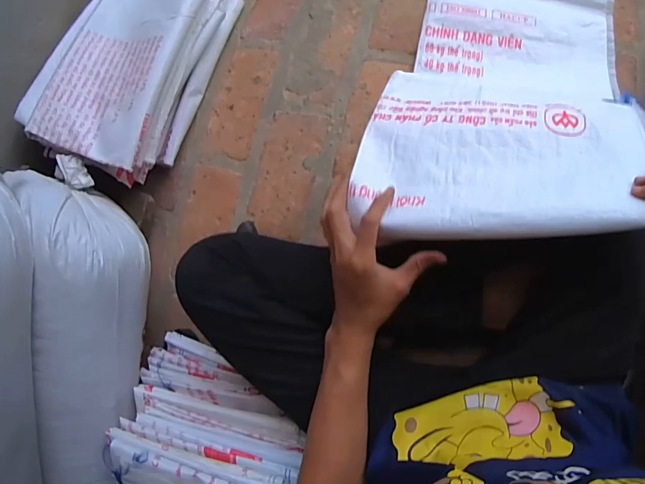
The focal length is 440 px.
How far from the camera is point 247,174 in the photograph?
71.2 centimetres

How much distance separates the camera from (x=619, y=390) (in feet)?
1.392

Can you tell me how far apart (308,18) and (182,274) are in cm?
48.1

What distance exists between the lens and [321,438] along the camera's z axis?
1.464 ft

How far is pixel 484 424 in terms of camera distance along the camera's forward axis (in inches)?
16.39

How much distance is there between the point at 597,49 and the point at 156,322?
34.61 inches

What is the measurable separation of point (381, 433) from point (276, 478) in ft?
0.547

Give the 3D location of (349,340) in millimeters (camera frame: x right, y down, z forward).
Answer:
(25, 103, 456)

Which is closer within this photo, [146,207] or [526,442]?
[526,442]

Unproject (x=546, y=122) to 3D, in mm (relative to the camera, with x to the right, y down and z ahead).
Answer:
(241, -131, 424)

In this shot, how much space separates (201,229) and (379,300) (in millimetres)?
387

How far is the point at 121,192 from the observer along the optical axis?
2.213 feet

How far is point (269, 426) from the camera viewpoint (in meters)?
0.580

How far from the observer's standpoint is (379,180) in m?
0.458

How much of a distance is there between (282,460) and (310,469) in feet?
0.402

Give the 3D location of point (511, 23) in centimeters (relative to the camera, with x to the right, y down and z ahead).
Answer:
(29.5, -36.0, 60.8)

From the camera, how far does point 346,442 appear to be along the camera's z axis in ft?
1.439

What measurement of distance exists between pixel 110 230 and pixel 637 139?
2.177ft

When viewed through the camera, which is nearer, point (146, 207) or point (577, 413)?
point (577, 413)

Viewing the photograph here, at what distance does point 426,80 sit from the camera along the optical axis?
1.709 feet
